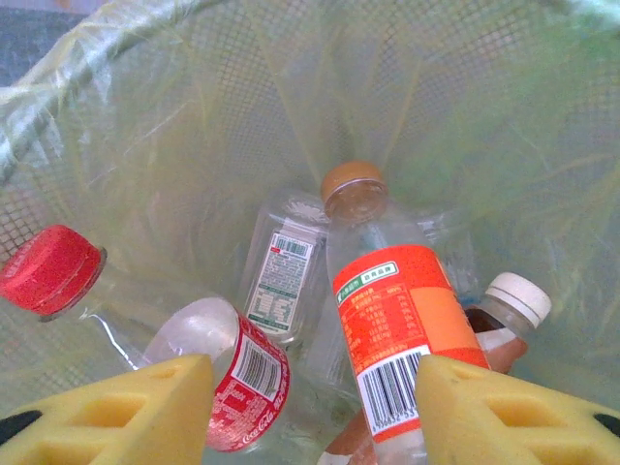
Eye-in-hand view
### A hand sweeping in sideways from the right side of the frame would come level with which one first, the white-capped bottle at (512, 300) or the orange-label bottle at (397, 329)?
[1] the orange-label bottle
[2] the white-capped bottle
2

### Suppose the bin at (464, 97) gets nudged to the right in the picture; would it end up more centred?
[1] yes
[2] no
2

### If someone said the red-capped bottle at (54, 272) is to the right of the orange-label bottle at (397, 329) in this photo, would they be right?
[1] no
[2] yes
1

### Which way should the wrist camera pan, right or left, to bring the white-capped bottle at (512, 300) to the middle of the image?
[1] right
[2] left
1

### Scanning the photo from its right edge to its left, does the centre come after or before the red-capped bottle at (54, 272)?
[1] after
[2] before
2

